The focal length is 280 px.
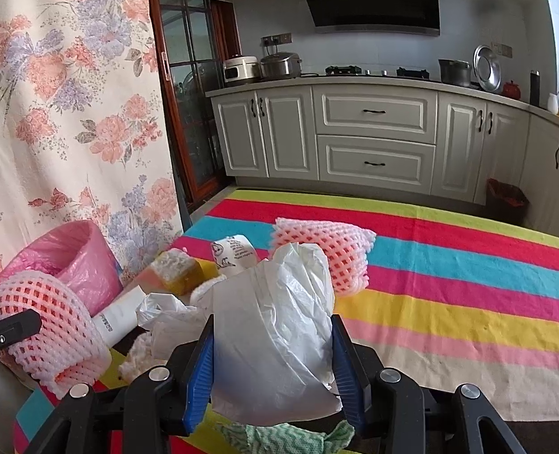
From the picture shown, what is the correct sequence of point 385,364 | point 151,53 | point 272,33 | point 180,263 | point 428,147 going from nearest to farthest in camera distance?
1. point 385,364
2. point 180,263
3. point 151,53
4. point 428,147
5. point 272,33

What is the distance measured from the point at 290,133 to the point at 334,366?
1.784 m

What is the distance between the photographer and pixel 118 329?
25.8 centimetres

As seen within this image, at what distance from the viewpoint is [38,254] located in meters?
0.380

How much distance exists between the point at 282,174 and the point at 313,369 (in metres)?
1.899

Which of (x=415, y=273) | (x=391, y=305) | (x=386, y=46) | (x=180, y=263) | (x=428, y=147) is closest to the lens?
(x=391, y=305)

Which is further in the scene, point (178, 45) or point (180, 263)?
point (178, 45)

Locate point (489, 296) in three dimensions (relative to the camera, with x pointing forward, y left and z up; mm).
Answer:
(250, -249, -74)

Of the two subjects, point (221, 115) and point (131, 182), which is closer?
point (131, 182)

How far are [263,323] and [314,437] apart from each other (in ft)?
0.353

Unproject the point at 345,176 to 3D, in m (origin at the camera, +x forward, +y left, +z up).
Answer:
(1.742, -0.424, 0.334)

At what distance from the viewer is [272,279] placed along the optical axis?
0.109 m

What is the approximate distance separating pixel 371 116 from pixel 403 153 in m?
0.291

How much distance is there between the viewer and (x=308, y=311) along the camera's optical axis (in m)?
0.103

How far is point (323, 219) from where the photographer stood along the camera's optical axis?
43.2 cm

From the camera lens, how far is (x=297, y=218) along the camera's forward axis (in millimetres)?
445

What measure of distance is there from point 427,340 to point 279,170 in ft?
5.891

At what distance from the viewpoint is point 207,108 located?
2.124m

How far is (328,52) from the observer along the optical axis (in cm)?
179.1

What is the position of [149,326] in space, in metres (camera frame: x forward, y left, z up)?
(0.158, 0.085, -0.063)

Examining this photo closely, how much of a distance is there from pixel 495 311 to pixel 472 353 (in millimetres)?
71

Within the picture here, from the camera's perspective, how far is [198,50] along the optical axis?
1870mm

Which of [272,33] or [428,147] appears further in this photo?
[272,33]
